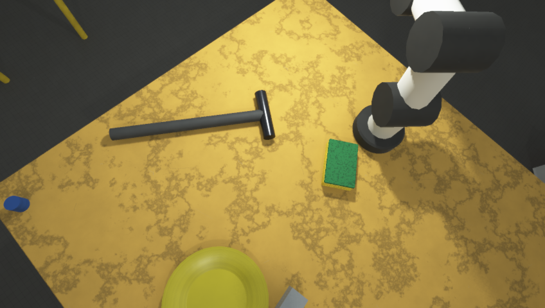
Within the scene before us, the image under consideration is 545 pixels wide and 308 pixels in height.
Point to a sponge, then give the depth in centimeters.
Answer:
(340,165), 59.6 centimeters

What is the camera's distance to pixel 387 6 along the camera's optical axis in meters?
1.654

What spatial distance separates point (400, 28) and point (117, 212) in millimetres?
1677

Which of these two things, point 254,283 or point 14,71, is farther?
point 14,71

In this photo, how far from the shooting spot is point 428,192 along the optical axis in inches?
24.64

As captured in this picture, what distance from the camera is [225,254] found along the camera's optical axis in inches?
20.84

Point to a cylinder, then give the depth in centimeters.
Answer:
(17,203), 51.2 centimeters

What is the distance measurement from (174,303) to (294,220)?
261 mm

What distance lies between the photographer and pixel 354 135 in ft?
2.120

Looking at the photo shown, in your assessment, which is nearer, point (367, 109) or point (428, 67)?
point (428, 67)

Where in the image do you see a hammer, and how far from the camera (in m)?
[204, 122], 0.602 m

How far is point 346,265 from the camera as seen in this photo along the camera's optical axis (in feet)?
1.831

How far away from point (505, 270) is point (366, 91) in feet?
1.560

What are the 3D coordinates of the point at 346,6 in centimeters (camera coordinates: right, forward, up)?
(41.6, 162.3, 83.6)

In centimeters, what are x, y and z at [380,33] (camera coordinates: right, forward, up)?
(59.2, 158.0, 66.3)

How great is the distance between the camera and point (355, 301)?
538 millimetres

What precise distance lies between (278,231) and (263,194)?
0.265 feet

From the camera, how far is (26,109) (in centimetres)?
123.8

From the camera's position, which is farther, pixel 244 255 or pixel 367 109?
pixel 367 109

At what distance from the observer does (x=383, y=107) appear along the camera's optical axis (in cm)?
53.1
